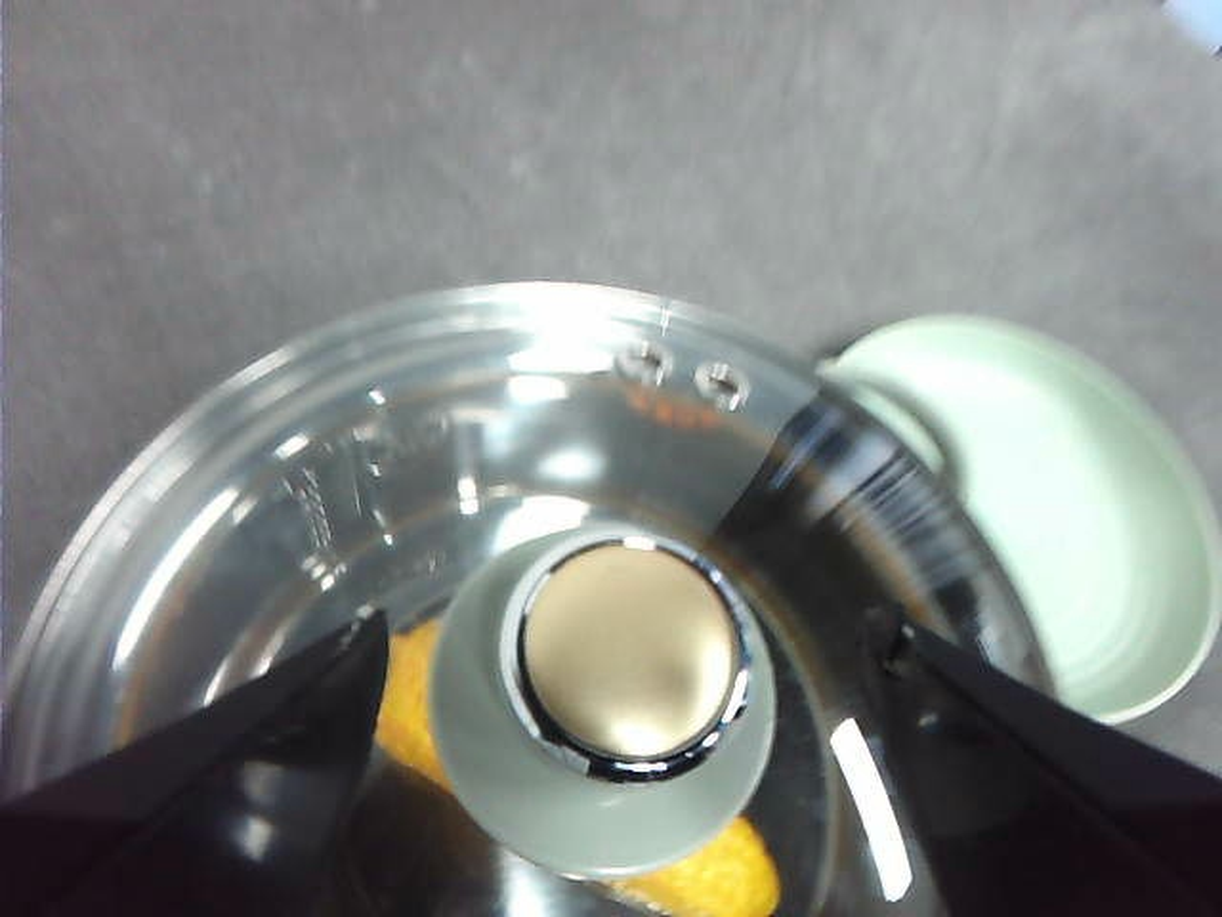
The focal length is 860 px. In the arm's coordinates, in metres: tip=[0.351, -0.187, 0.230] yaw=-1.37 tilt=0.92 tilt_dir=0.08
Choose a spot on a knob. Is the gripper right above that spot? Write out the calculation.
Knob: pixel (631, 660)
Spot straight below the gripper: (603, 684)
Gap right in the image: about 0.005 m
Gap up in the image: about 0.004 m
Image right, in the arm's axes = (cos(yaw), sin(yaw)) = (cos(-1.37), sin(-1.37)) = (0.199, -0.980)
Image up, in the arm's axes = (-sin(yaw), cos(yaw)) = (0.980, 0.199)
Move = gap right * image right + gap up * image up = 0.005 * (0.199, -0.980) + 0.004 * (0.980, 0.199) = (0.005, -0.004) m
Target = tip + move = (0.351, -0.187) + (0.005, -0.004) = (0.356, -0.191) m
Distance to move = sqrt(0.005^2 + (-0.004)^2) = 0.006 m
Lined up (within 0.02 m)? 0.006 < 0.02, so yes
